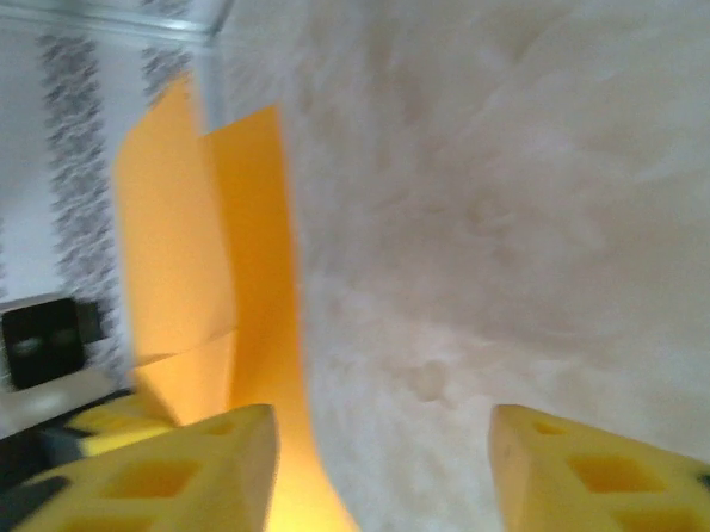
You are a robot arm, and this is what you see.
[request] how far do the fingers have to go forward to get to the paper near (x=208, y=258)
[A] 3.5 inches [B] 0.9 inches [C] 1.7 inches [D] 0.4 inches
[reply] A
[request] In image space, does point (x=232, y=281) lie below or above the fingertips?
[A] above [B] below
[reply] A
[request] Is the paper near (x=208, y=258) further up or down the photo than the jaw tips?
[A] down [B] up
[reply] B
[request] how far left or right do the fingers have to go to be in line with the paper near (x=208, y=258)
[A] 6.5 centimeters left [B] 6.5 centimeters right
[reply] A
